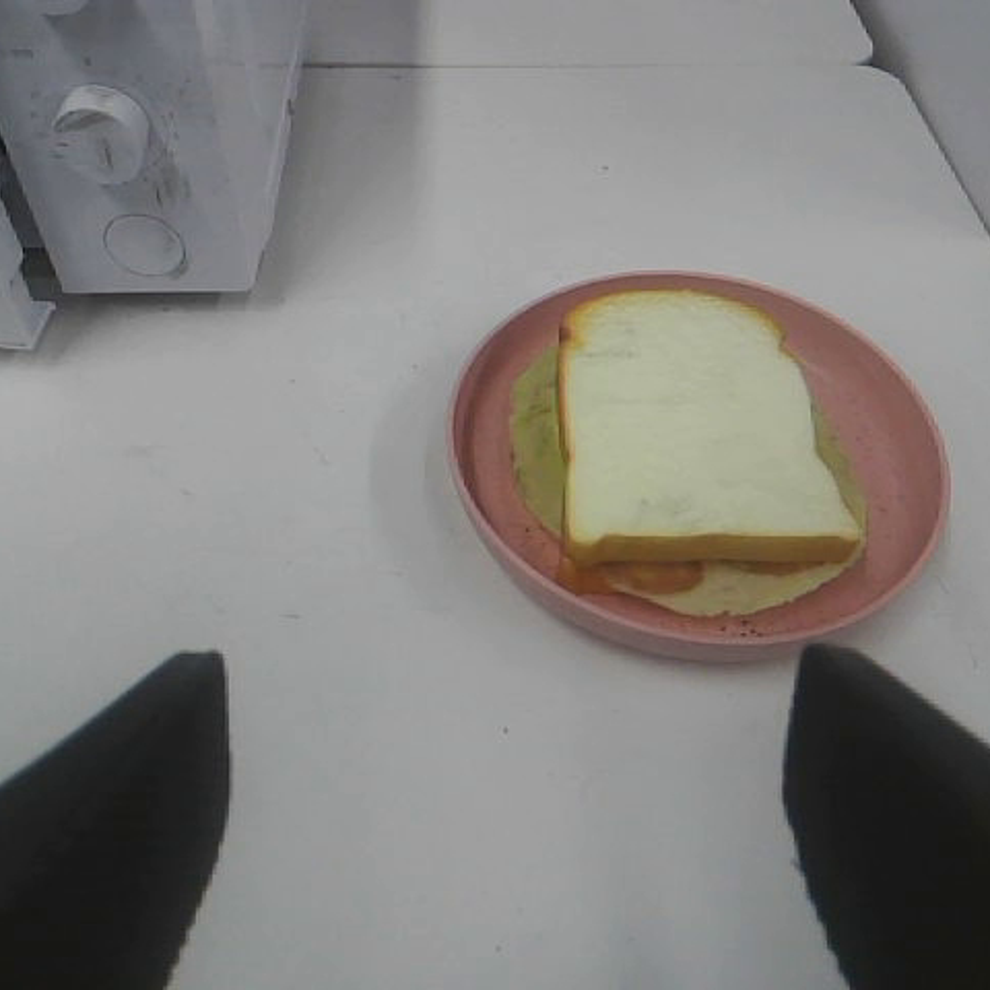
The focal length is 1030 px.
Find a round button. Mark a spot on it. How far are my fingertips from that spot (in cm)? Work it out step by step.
Where the fingertips would meet: pixel (510, 723), depth ≈ 12.0 cm
Round button: pixel (145, 246), depth ≈ 48.5 cm
Ahead = object depth - fingertip depth = 48.5 - 12.0 = 36.5 cm
Right of the fingertips ≈ -17.0 cm
Down from the fingertips ≈ -12.9 cm
Total distance = √(ahead² + right² + down²) = √(36.5² + (-17.0)² + (-12.9)²) = 42.3 cm
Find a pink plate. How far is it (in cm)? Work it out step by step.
Position in the image: (873, 407)
Edges: (452, 466), (945, 466)
Size in pixels = 945 - 452 = 493 px
Physical size ≈ 20.4 cm
Distance = focal length · physical size / size in pixels = 1030 · 20.4 / 493 = 42.6 cm
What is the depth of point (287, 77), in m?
0.600
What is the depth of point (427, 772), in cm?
36.9
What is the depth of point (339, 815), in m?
0.358
